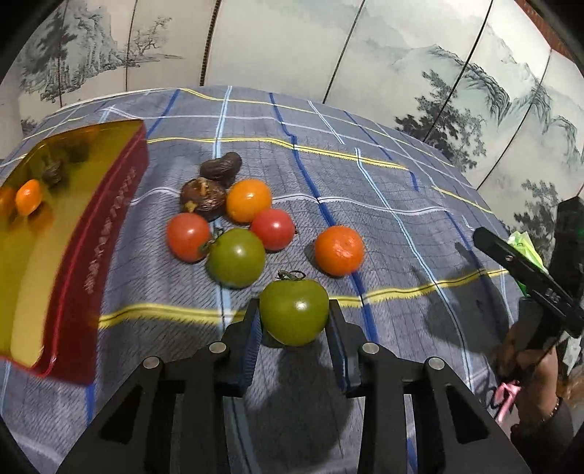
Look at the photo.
<question>Does the green tomato at 236,260 measure wider than 61 mm across? Write 1 for yes and 0 for no.</question>
<answer>0</answer>
<question>How far apart are the green tomato at 236,260 and the small orange fruit at 339,249 in real space, point to point?</question>
<answer>72 mm</answer>
<question>Can you see whether the small orange fruit at 339,249 or the green tomato at 236,260 is farther from the camera?</question>
<answer>The small orange fruit</answer>
<question>Find the true width of the small orange fruit at 339,249.</question>
<answer>37 mm</answer>
